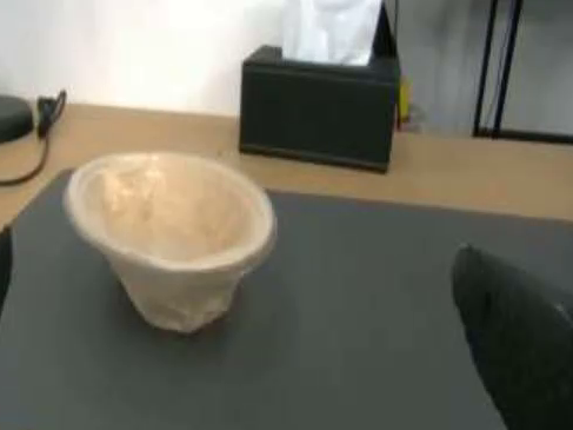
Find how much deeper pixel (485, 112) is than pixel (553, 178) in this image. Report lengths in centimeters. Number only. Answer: 225.5
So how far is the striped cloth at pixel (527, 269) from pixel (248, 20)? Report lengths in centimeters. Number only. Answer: Not in view
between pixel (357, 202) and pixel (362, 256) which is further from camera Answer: pixel (357, 202)
